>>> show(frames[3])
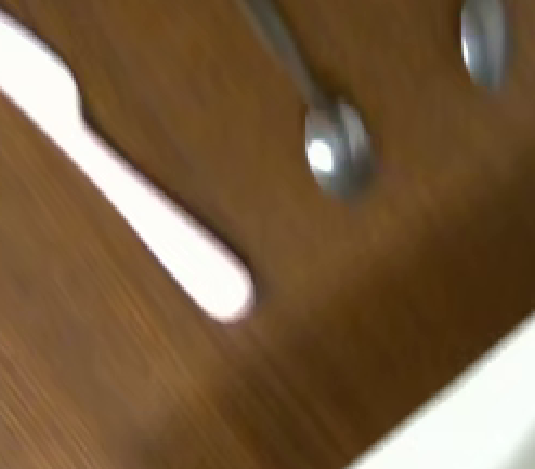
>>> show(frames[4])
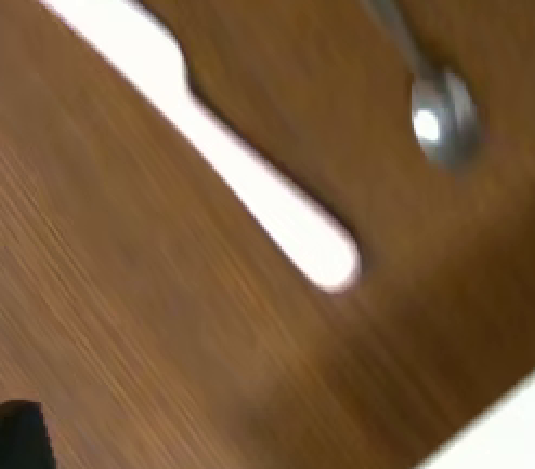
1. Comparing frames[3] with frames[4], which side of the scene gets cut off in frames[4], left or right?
Right
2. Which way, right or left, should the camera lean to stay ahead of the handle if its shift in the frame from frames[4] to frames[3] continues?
Left
